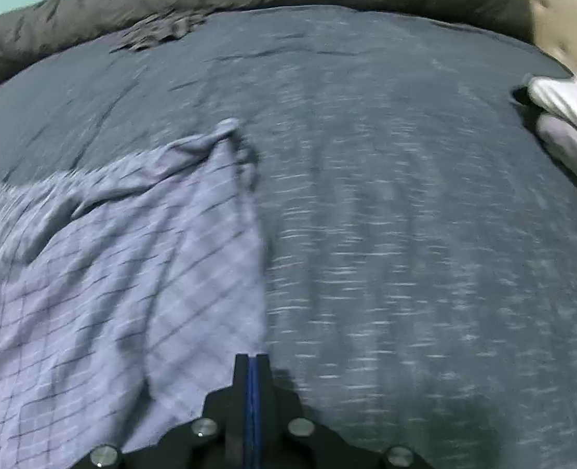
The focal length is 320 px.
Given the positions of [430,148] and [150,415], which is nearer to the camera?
[150,415]

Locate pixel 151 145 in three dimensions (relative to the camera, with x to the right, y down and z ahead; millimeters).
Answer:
(-105, -74, 235)

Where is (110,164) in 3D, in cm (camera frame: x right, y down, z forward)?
(-13.6, -5.9, 22.3)

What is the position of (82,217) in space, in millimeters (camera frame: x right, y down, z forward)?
(-140, -17, 192)

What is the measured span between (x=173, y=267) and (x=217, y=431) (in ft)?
0.36

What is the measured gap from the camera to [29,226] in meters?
0.19

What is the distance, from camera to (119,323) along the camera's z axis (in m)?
0.14

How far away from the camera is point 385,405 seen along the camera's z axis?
0.12m

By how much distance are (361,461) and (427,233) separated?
14.2 centimetres

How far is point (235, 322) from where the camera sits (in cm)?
14.5

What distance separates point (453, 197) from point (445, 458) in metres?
0.16

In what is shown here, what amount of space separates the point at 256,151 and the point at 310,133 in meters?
0.04

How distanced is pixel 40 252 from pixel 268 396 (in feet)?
0.63

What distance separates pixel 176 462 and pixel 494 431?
137 millimetres

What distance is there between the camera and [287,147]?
0.738 feet

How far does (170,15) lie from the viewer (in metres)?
0.50

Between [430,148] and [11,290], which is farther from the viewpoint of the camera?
[430,148]

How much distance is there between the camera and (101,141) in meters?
0.25

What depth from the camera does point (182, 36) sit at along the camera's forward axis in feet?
1.43

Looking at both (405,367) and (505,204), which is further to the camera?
(505,204)

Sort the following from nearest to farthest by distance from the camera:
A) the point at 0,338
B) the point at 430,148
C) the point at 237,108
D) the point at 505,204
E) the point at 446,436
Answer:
the point at 446,436 → the point at 0,338 → the point at 505,204 → the point at 430,148 → the point at 237,108

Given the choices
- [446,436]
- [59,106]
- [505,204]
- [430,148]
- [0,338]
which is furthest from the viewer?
[59,106]

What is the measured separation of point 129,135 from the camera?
249 millimetres
